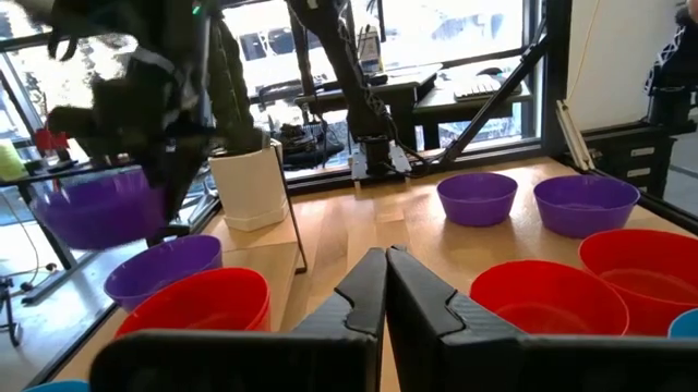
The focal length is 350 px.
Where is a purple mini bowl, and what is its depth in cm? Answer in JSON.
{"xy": [97, 209], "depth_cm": 32.8}
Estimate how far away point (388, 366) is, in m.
0.303
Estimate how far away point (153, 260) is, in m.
0.430
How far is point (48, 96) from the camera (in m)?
3.031
